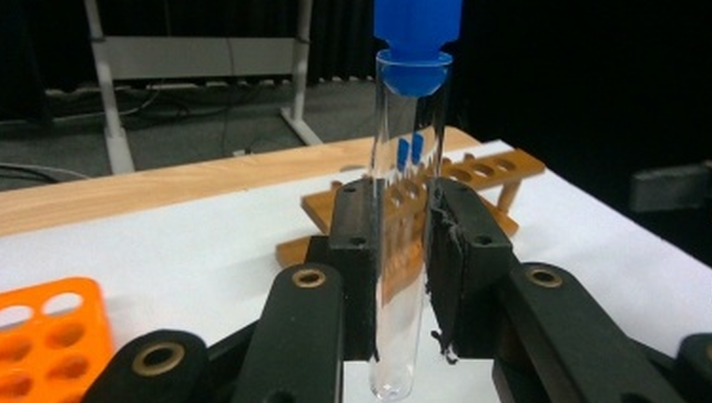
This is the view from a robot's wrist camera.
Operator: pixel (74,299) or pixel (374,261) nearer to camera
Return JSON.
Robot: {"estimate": "pixel (374,261)"}
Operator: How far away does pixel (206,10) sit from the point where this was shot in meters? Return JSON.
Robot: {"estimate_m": 1.828}
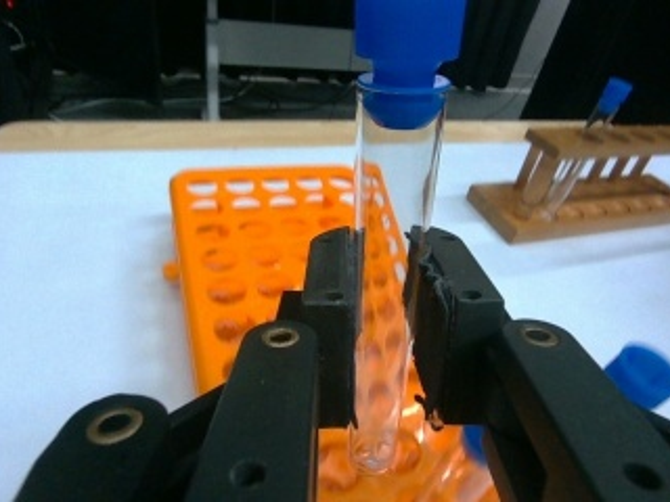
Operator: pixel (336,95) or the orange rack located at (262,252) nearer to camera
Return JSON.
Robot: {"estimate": "orange rack located at (262,252)"}
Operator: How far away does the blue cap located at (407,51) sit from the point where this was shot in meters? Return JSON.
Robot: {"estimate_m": 0.054}
